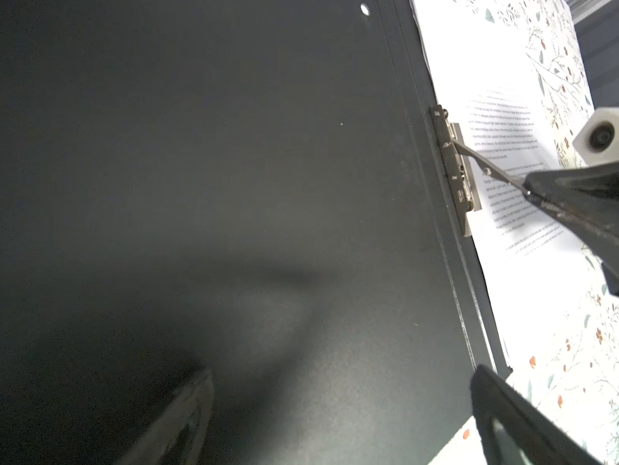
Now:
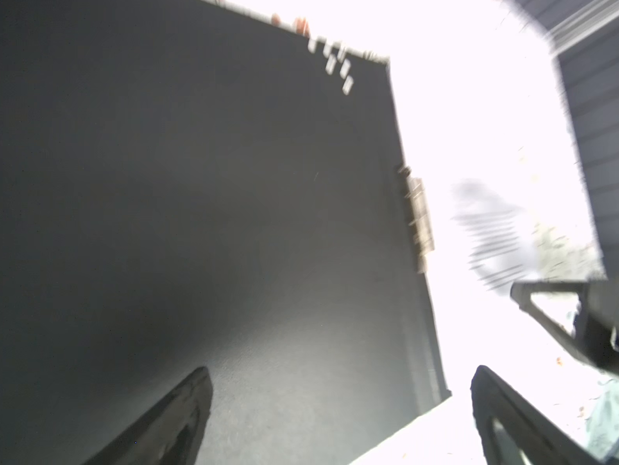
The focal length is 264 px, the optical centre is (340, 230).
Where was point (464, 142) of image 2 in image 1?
[496, 96]
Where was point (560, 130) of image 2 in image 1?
[578, 98]
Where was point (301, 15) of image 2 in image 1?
out of view
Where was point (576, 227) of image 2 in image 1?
hidden
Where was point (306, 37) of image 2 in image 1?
out of view
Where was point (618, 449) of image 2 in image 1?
out of view
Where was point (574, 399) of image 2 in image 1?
[614, 378]
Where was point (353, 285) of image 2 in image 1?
[401, 245]
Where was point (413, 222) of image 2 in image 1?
[454, 177]
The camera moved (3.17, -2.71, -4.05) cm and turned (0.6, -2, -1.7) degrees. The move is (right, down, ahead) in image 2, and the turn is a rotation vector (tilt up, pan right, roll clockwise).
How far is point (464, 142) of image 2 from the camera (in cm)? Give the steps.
Match in image 1: (496, 96)
Lens distortion: small, but non-square pixels can throw off triangulation
Depth by eye ≈ 32.2 cm
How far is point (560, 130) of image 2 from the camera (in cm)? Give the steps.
Match in image 1: (578, 98)
Lens distortion: small, but non-square pixels can throw off triangulation
Depth by eye ≈ 51.4 cm
